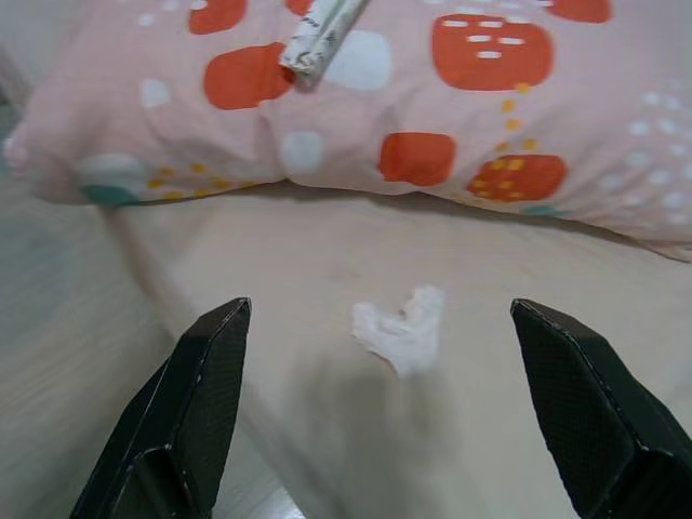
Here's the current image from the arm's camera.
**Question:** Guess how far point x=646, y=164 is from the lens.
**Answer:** From the lens, point x=646, y=164 is about 337 mm away.

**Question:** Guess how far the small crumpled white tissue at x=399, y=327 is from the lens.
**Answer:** From the lens, the small crumpled white tissue at x=399, y=327 is about 356 mm away.

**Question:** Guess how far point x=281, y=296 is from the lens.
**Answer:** From the lens, point x=281, y=296 is about 377 mm away.

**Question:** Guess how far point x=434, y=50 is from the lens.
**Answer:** From the lens, point x=434, y=50 is about 332 mm away.

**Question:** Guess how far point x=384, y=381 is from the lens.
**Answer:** From the lens, point x=384, y=381 is about 343 mm away.

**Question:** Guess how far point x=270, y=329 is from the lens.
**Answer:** From the lens, point x=270, y=329 is about 363 mm away.

